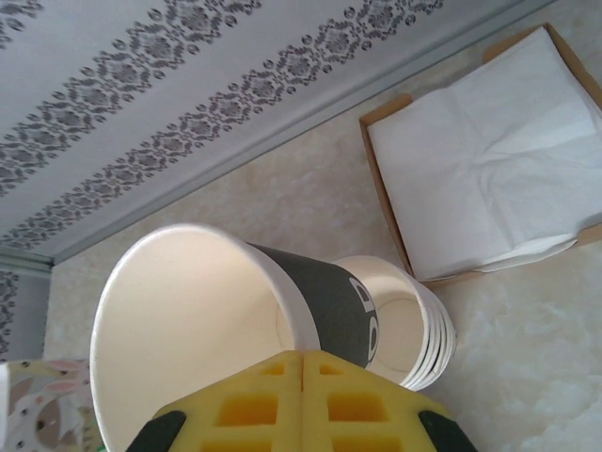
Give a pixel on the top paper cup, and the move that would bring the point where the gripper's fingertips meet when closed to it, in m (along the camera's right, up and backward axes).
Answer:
[202,319], offset (-0.043, -0.003, -0.065)

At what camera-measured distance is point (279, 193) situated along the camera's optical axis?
0.542 metres

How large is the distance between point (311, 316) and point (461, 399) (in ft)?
1.070

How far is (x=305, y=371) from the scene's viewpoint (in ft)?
0.258

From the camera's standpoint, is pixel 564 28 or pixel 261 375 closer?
pixel 261 375

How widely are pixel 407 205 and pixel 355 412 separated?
346 millimetres

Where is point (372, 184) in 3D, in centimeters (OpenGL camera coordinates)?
(9.0, 5.8, -47.0)

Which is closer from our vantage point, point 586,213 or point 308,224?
point 586,213

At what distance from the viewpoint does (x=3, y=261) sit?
2.565 ft

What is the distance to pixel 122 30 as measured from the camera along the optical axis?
0.410 metres

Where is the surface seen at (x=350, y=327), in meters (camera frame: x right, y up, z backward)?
(0.018, -0.036, -0.138)

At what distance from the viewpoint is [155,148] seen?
0.589m

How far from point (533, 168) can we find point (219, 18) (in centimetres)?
36.7

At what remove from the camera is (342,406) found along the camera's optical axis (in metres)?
0.071

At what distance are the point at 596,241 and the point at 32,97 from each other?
65.3 centimetres

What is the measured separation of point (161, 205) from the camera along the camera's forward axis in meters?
0.680

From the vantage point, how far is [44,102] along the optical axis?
47.7cm

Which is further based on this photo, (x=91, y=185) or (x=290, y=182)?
(x=91, y=185)

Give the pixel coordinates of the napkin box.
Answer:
(379,179)
